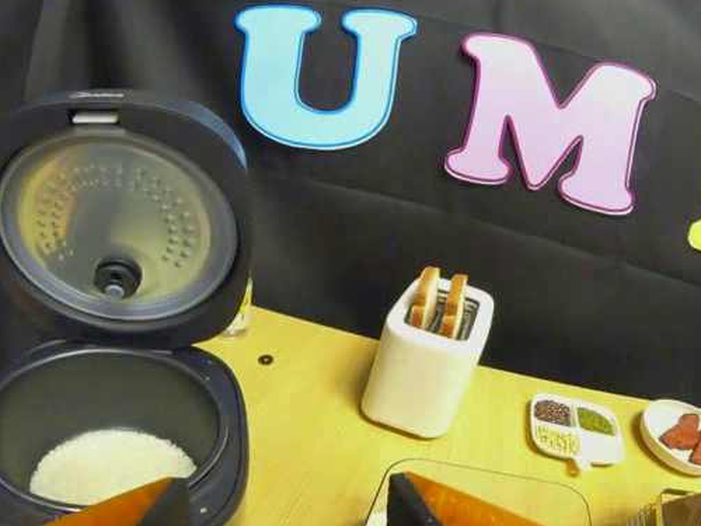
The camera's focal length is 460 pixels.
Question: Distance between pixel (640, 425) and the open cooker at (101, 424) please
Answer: 77 cm

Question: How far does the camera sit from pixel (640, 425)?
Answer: 58 cm

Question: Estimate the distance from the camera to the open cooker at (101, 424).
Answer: 37 cm

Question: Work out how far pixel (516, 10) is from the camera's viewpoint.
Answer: 63 cm

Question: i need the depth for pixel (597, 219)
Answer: 68 cm

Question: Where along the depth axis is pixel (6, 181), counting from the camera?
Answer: 26 cm

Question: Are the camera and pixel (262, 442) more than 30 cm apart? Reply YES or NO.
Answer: YES

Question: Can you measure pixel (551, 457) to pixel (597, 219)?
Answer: 44 cm

